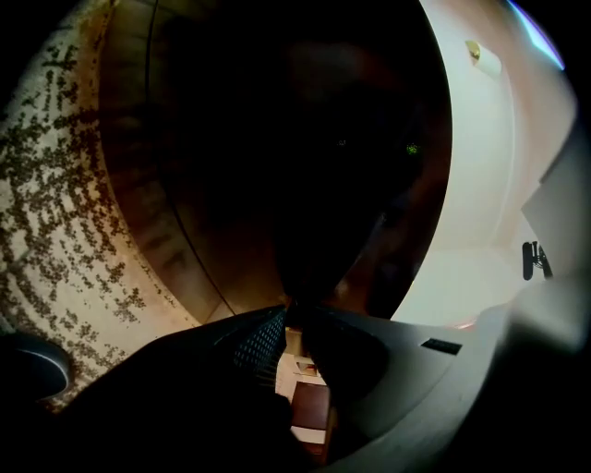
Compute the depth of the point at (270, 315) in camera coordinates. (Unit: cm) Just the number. 8.6
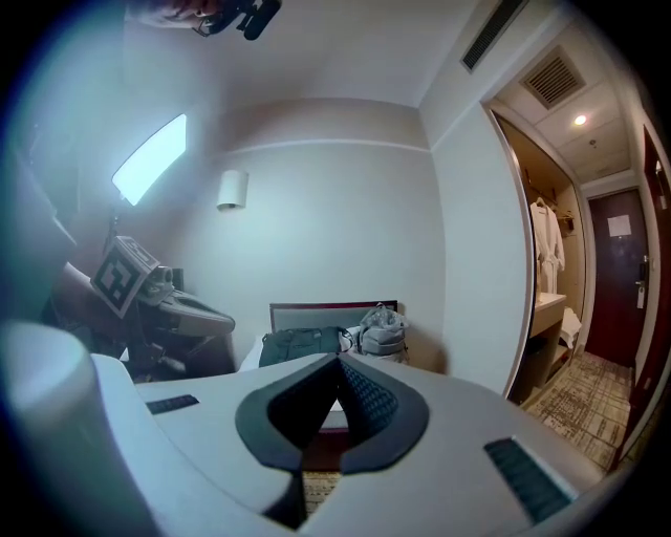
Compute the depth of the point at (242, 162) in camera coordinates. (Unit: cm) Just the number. 105.1
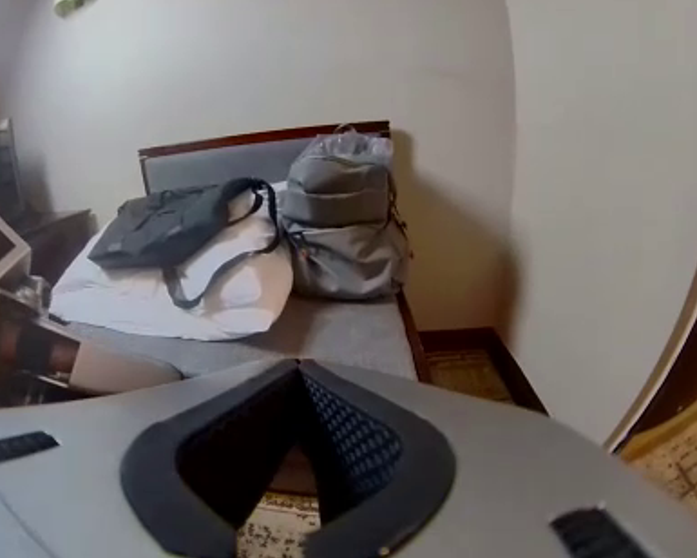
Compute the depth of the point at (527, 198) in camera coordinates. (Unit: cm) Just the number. 82.2
